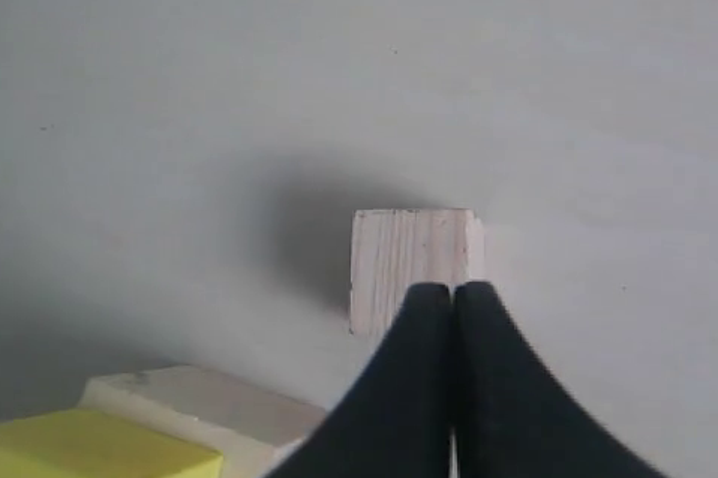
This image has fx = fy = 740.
**How far would the fingers have to move in a straight line to touch the yellow cube, in centimetres?**
17

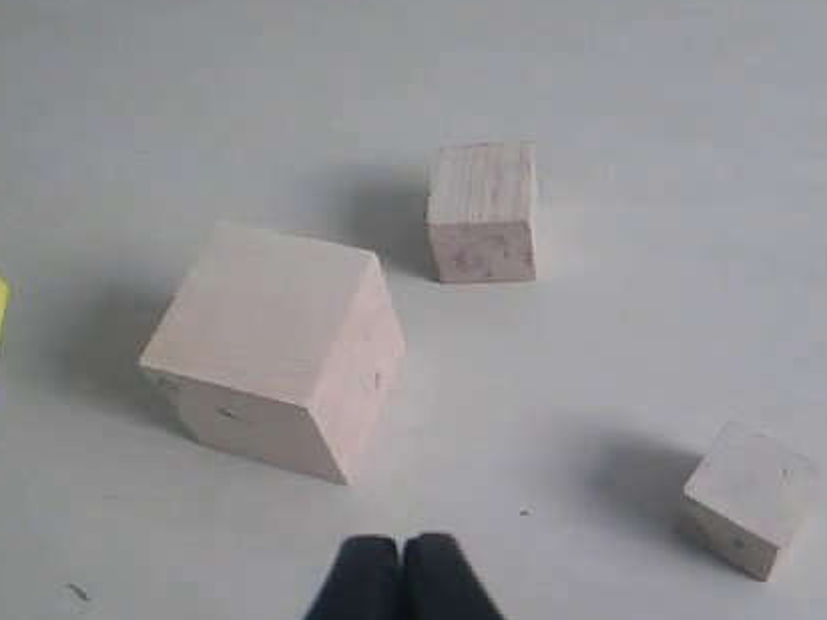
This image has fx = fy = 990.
**How far would the fingers have to move in a straight line to touch the smallest cube near (x=749, y=492), in centimetres?**
29

